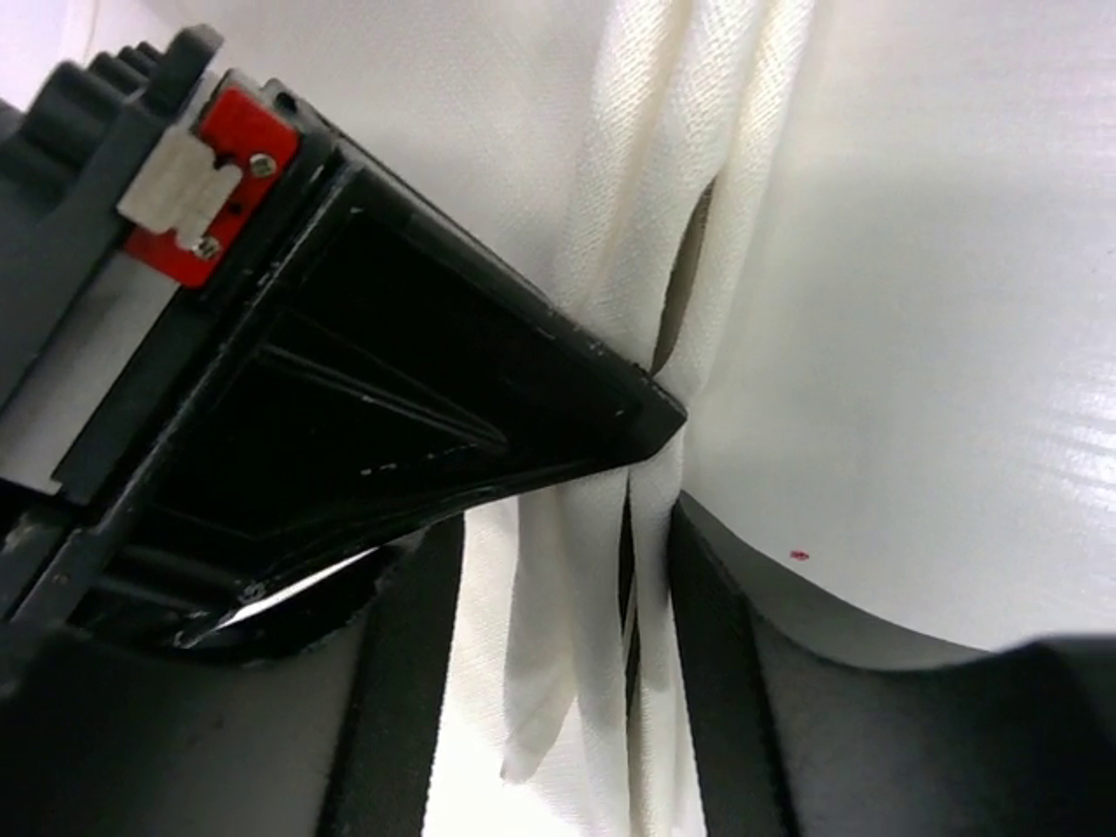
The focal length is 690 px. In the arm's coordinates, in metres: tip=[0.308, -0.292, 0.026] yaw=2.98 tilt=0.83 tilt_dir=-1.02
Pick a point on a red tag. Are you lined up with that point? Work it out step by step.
Red tag: pixel (229, 157)
Spot straight below the gripper: (560, 507)
Gap right in the picture ≈ 0.016 m (measured parallel to the ground, though from here the point appears left of the landing spot)
Gap up in the picture ≈ 0.066 m
Picture right, in the arm's axes = (cos(yaw), sin(yaw)) = (cos(2.98), sin(2.98)) = (-0.987, 0.161)
Picture up, in the arm's axes = (-sin(yaw), cos(yaw)) = (-0.161, -0.987)
Move = gap right * picture right + gap up * picture up = 0.016 * (-0.987, 0.161) + 0.066 * (-0.161, -0.987) = (-0.026, -0.063) m
Target = tip + move = (0.308, -0.292) + (-0.026, -0.063) = (0.282, -0.355) m
Length of the move = sqrt((-0.026)^2 + (-0.063)^2) = 0.068 m
Lined up (within 0.02 m)? 0.068 >= 0.02, so no
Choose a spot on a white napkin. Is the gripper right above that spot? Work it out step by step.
White napkin: pixel (680, 194)
Spot straight below the gripper: (560, 507)
Gap right in the picture ≈ 0.026 m
Gap up in the picture ≈ 0.064 m
Picture right, in the arm's axes = (cos(yaw), sin(yaw)) = (cos(2.98), sin(2.98)) = (-0.987, 0.161)
Picture up, in the arm's axes = (-sin(yaw), cos(yaw)) = (-0.161, -0.987)
Move = gap right * picture right + gap up * picture up = 0.026 * (-0.987, 0.161) + 0.064 * (-0.161, -0.987) = (-0.036, -0.059) m
Target = tip + move = (0.308, -0.292) + (-0.036, -0.059) = (0.272, -0.351) m
Length of the move = sqrt((-0.036)^2 + (-0.059)^2) = 0.069 m
Lined up (within 0.02 m)? 0.069 >= 0.02, so no
